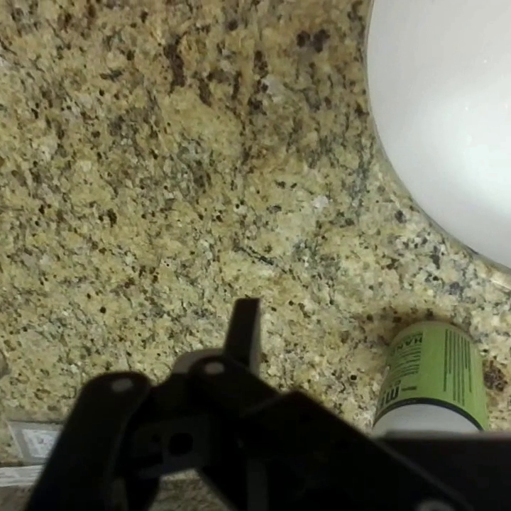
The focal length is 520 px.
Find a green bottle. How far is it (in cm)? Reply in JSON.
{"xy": [431, 370], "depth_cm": 31.6}
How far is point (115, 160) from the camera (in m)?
0.402
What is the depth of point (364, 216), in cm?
36.6
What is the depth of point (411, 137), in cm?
35.5
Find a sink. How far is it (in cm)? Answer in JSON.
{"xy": [492, 155], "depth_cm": 44.8}
